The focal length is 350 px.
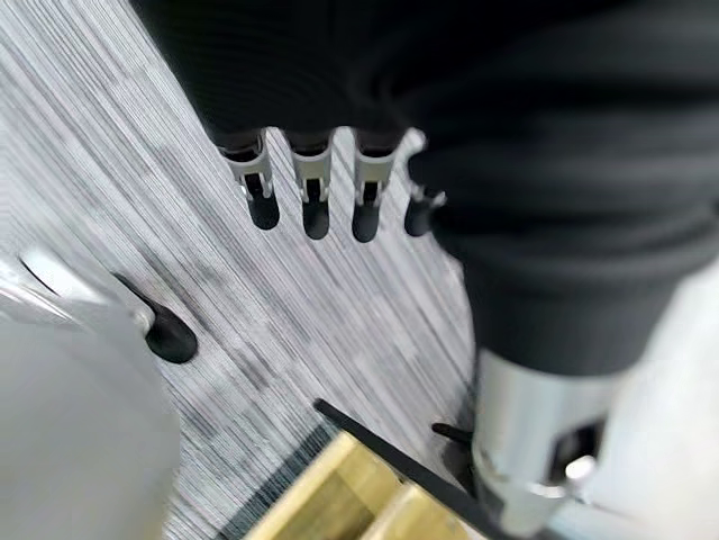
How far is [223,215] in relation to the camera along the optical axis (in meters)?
0.599

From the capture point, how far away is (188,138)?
1.869ft

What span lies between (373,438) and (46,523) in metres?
0.441

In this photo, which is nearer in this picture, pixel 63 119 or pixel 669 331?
pixel 63 119

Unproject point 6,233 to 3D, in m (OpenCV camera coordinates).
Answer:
(-0.489, -0.080, 0.467)

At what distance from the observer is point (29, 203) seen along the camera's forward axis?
47.8cm

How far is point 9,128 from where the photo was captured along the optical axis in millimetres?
463

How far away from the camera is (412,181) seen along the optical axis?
0.066m

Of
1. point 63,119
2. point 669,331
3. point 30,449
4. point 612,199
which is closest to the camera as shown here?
point 612,199

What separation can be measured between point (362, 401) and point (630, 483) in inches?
18.79

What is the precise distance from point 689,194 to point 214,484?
726mm

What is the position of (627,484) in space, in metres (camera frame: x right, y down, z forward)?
(0.417, 0.308, 0.561)

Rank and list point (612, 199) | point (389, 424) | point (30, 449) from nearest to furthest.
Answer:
point (612, 199) → point (30, 449) → point (389, 424)

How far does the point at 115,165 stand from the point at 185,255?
0.529ft

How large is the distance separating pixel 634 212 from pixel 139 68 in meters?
0.706

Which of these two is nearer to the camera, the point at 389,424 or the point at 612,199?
the point at 612,199

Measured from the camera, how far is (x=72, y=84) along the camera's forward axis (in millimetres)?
495

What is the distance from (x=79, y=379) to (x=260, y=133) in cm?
14.8

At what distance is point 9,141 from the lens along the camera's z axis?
465 mm

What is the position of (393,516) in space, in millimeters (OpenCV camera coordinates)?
(32, 278, 435)

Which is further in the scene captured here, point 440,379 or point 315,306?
point 440,379

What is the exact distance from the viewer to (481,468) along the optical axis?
8.2cm

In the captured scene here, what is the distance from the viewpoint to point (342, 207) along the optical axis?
2.322 ft
